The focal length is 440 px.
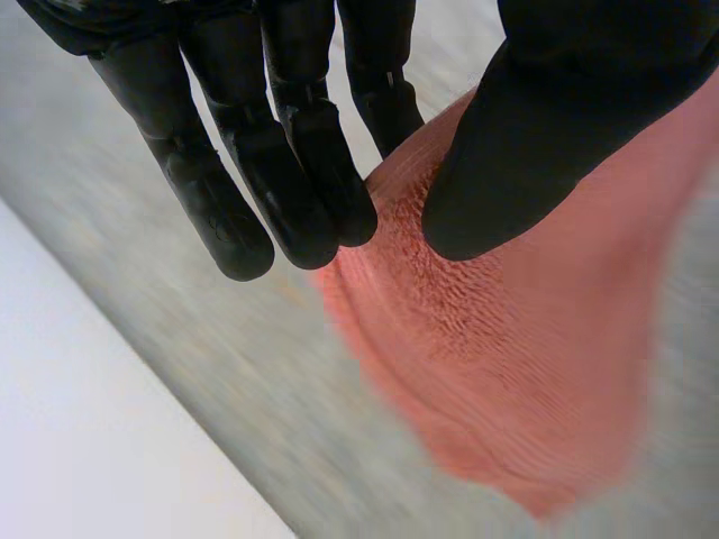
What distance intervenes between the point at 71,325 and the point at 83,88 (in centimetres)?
41.9

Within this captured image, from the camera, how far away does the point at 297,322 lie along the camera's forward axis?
2.012 feet

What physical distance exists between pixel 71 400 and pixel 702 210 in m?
0.844

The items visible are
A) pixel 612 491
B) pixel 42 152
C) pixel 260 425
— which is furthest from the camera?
pixel 42 152

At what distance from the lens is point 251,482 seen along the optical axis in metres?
0.585

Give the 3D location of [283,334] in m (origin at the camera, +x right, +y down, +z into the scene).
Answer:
(-0.107, 0.085, 0.614)

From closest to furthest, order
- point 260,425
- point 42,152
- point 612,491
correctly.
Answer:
point 612,491 < point 260,425 < point 42,152

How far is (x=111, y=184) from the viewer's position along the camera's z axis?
2.329ft

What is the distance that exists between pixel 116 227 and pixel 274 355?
335 millimetres

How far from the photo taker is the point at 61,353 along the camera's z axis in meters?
0.598

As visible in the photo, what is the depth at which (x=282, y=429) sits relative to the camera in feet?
1.935

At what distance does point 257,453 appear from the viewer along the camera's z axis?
58.9cm

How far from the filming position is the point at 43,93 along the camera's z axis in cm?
76.6

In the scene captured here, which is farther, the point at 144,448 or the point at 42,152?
the point at 42,152

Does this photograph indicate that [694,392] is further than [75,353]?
No

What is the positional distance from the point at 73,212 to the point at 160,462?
0.427m

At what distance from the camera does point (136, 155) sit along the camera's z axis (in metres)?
0.710

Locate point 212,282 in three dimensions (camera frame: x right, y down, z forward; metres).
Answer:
(-0.216, 0.014, 0.645)

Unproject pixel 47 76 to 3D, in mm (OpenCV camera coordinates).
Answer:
(-552, -347, 771)

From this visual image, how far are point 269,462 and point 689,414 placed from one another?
0.520 metres

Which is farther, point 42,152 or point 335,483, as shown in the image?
point 42,152

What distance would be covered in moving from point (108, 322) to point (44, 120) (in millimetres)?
393

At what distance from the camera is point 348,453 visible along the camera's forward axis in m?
0.570
